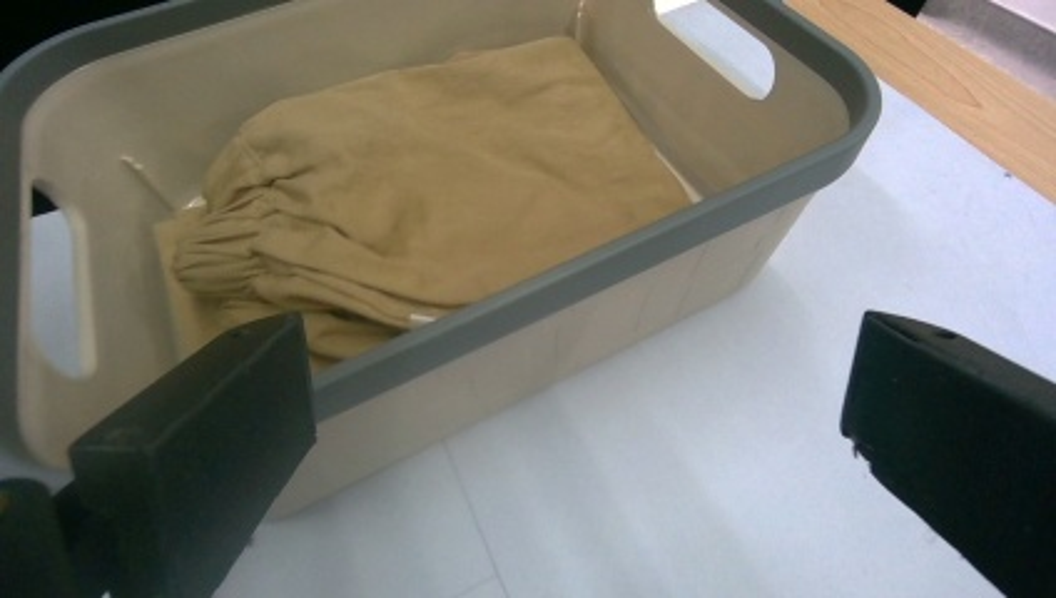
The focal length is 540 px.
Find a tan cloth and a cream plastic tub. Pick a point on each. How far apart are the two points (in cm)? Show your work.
Tan cloth: pixel (419, 183), depth ≈ 22.8 cm
Cream plastic tub: pixel (130, 95), depth ≈ 22.5 cm
Difference in the image plane ≈ 12.6 cm
Depth difference = 22.8 - 22.5 = 0.3 cm
Distance = sqrt(difference in the image plane^2 + depth difference^2) = sqrt(12.6^2 + 0.3^2) = 12.6 cm
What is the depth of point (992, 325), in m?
0.222
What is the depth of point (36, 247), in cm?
26.2
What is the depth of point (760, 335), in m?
0.223
